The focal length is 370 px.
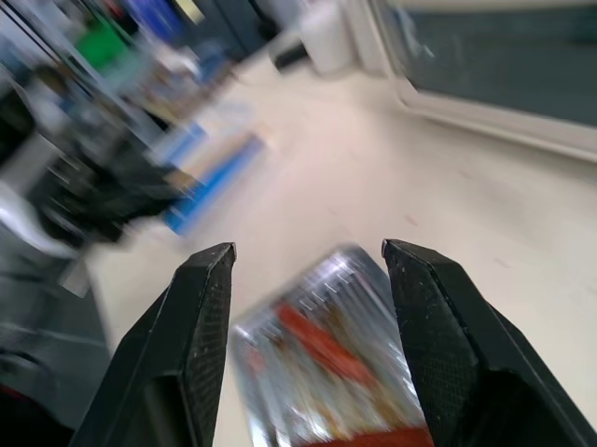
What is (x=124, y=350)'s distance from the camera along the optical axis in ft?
0.20

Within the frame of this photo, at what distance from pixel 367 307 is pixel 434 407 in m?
0.21

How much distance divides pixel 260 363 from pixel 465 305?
249mm

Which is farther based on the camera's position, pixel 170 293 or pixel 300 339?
pixel 300 339

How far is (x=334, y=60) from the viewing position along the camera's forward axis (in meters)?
0.53

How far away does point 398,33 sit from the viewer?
31.5 cm

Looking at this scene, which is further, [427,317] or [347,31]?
[347,31]

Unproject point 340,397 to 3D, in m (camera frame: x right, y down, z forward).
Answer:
(0.033, 0.117, 0.245)

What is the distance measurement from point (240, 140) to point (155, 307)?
21.21 inches

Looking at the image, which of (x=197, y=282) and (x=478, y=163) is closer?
(x=197, y=282)

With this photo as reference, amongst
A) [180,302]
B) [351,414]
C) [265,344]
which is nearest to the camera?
[180,302]

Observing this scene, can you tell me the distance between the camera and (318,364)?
26.3cm

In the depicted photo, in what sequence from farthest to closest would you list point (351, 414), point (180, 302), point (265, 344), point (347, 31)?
point (347, 31) > point (265, 344) > point (351, 414) > point (180, 302)

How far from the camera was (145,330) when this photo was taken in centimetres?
6.5

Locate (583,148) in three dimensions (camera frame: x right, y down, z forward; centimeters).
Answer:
(19.6, -5.0, 24.4)

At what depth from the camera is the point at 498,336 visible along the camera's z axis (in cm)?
6.2

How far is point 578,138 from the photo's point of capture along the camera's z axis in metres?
0.24

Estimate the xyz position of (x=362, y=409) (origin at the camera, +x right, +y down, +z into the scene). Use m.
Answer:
(0.045, 0.119, 0.233)

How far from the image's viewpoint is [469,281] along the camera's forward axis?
0.07 meters

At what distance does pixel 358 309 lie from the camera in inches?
10.97

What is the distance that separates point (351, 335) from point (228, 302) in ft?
0.64

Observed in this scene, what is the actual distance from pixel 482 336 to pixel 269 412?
238 mm

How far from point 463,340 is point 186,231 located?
435mm
